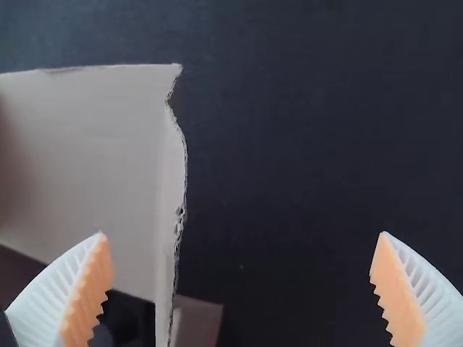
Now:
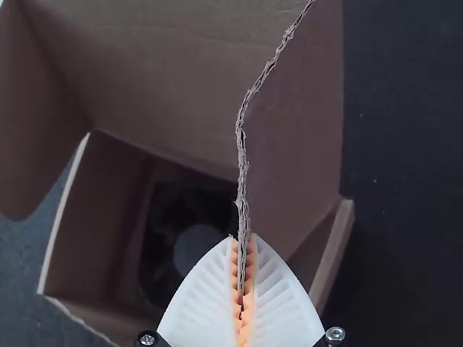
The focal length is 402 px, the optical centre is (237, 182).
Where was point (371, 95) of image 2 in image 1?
[235, 178]
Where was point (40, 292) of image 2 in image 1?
out of view
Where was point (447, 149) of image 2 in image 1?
[319, 223]
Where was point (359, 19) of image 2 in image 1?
[225, 96]
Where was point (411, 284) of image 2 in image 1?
out of view
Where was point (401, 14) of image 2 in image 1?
[270, 82]
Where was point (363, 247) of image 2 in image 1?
[236, 328]
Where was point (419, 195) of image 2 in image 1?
[289, 275]
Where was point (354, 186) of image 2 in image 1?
[222, 272]
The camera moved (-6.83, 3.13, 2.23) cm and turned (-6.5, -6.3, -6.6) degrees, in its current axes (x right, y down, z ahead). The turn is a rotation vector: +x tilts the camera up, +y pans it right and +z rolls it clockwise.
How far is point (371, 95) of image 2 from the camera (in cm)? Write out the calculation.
Match in image 1: (235, 178)
Lens distortion: too large to triangulate
Depth by eye ≈ 28.8 cm
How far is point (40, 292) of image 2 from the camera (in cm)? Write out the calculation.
Match in image 1: out of view, so can't triangulate
Depth by eye ≈ 23.3 cm
